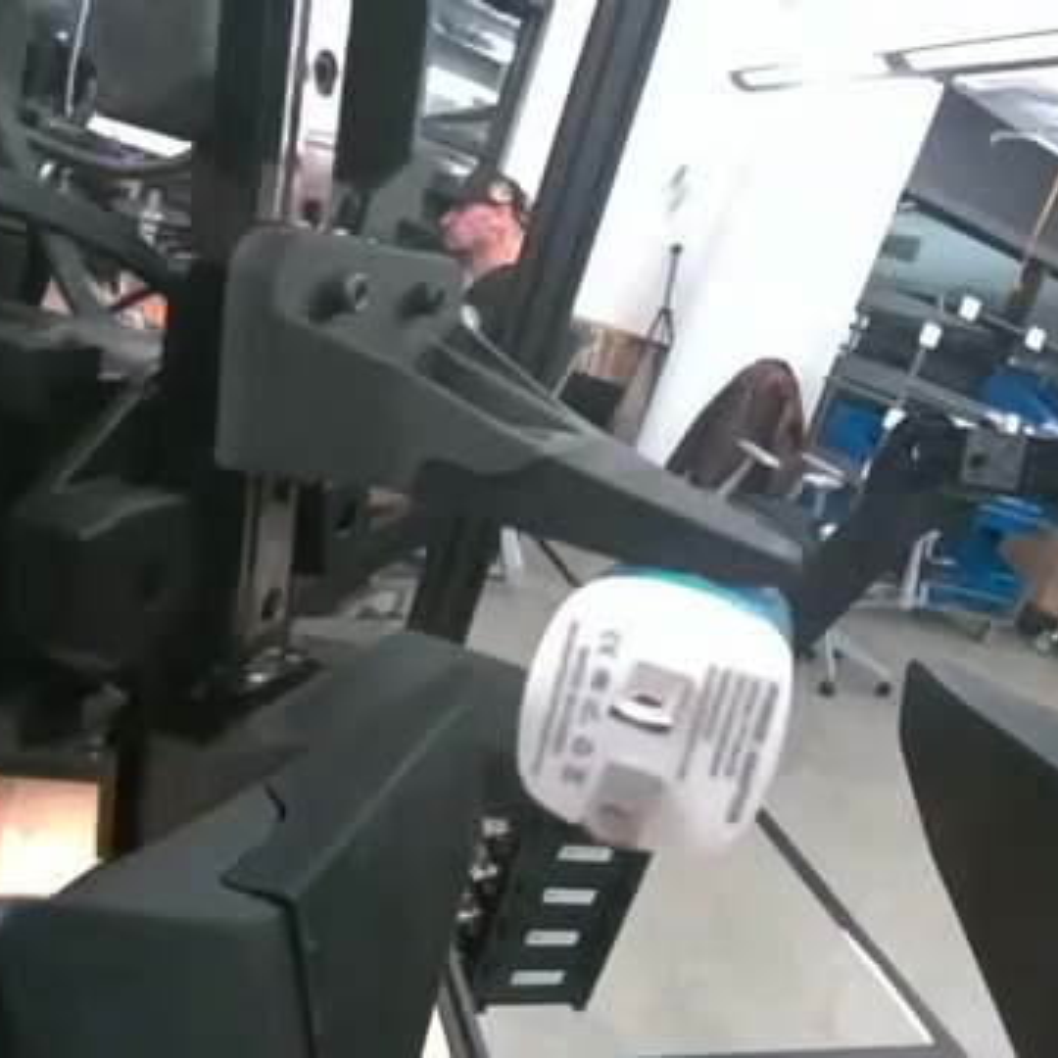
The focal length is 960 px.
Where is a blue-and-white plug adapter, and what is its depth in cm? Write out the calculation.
Position in the image: (656, 692)
Opposite edges: (528, 687), (782, 735)
Apparent size = sqrt((782 - 528)^2 + (735 - 687)^2) = 258 px
Real size ≈ 3.2 cm
Distance from the camera = focal length * real size / apparent size = 960 * 3.2 / 258 = 11.9 cm
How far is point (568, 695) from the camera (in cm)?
12.0
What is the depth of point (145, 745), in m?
0.146
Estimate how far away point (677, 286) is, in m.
4.868
